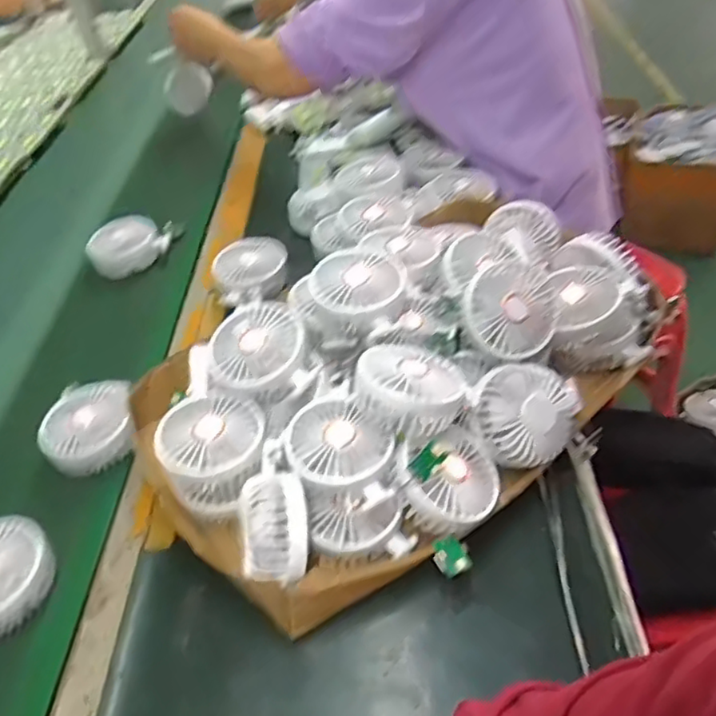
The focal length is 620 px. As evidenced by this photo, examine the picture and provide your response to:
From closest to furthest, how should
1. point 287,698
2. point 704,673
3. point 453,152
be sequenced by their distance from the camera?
point 704,673, point 287,698, point 453,152

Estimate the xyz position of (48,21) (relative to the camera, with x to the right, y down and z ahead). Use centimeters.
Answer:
(-76.7, -83.2, 154.3)

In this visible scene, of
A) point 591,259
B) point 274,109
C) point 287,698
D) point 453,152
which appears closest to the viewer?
point 287,698

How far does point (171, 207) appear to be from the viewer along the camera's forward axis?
963 mm

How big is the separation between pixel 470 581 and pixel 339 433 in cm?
16.2

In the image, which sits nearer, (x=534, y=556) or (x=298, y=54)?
(x=534, y=556)

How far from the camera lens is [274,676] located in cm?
47.4

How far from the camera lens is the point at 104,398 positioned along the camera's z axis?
62.8 cm

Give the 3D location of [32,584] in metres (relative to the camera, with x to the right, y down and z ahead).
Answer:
(-0.267, 0.186, 0.510)

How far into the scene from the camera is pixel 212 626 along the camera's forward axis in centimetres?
50.3

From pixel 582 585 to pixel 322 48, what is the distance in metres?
0.678

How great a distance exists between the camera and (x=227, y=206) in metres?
0.954

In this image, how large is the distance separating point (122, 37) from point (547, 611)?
155.3 cm

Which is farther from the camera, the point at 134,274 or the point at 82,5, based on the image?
the point at 82,5

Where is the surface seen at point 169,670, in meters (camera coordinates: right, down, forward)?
(-0.141, 0.232, 0.464)

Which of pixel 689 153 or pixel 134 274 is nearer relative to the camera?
pixel 134 274

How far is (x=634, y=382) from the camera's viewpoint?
55.73 inches

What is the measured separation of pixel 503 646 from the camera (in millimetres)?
479

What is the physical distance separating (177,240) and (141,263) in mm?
67

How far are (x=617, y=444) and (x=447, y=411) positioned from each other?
1.373 feet

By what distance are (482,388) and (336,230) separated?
303 millimetres

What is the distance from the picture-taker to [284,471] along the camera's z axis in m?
0.502

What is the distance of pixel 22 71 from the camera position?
1.357 meters
